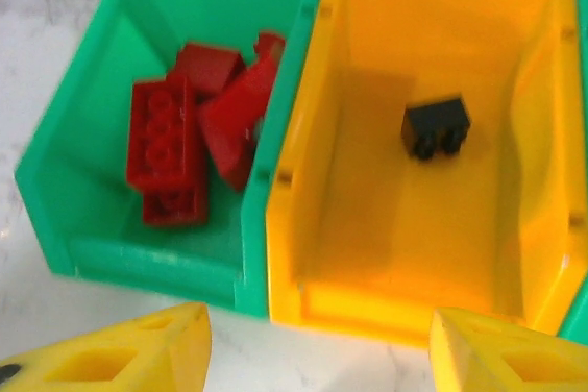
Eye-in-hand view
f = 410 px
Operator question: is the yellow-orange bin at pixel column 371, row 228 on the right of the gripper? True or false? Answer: True
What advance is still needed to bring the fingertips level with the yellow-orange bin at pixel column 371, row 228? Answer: Around 0.129 metres to go.
